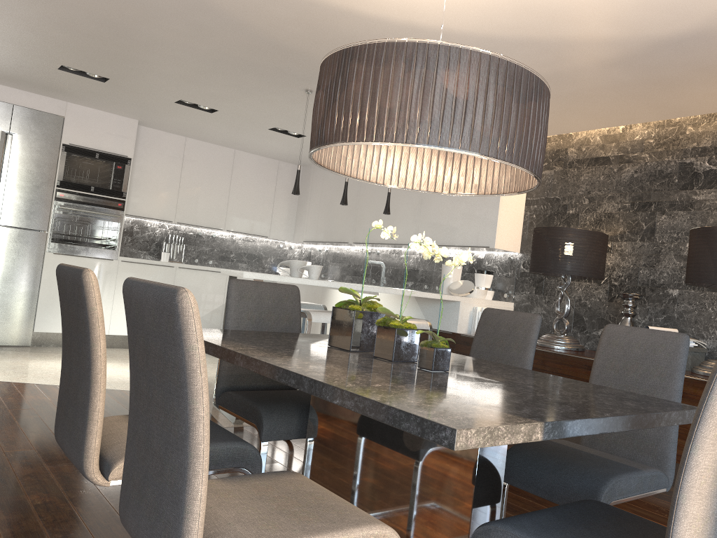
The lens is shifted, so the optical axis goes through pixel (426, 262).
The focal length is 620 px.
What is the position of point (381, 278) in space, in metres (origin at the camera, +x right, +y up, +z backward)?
(-0.50, -0.18, -6.95)

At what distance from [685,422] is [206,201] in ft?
22.3

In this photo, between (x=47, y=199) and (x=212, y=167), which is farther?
(x=212, y=167)

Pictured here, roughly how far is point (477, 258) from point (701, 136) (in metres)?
2.36

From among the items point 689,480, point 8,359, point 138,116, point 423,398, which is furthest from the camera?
point 138,116

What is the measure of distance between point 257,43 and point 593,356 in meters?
3.16

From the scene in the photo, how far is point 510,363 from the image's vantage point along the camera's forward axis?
286 cm

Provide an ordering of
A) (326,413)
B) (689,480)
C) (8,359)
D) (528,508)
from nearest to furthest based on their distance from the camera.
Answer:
(689,480), (326,413), (528,508), (8,359)

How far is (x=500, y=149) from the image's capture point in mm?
1806

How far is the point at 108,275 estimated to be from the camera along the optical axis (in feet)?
21.6

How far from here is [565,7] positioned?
308 cm

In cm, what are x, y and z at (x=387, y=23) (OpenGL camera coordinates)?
(-22, 137, -351)

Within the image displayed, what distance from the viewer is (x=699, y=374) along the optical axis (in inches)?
153

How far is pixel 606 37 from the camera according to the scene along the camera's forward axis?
3365mm

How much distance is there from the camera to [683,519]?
1.14m

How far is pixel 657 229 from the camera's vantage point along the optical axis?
4.77 meters

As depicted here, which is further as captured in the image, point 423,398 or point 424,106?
point 424,106

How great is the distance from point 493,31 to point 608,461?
2394 mm

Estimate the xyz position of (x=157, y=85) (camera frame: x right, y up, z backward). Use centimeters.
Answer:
(-232, 153, -531)

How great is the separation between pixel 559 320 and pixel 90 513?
352 centimetres

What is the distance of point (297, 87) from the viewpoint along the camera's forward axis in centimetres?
491

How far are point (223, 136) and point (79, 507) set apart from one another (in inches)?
209

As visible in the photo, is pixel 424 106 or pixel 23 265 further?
pixel 23 265
